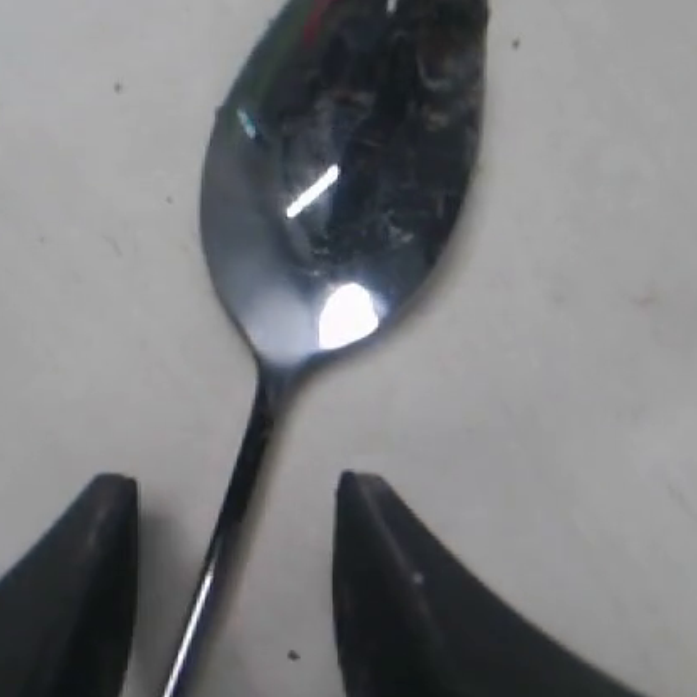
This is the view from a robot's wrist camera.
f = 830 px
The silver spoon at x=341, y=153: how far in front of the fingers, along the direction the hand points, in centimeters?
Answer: 2.2
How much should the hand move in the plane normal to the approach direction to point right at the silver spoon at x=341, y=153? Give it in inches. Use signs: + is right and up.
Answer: [0.6, 2.0]
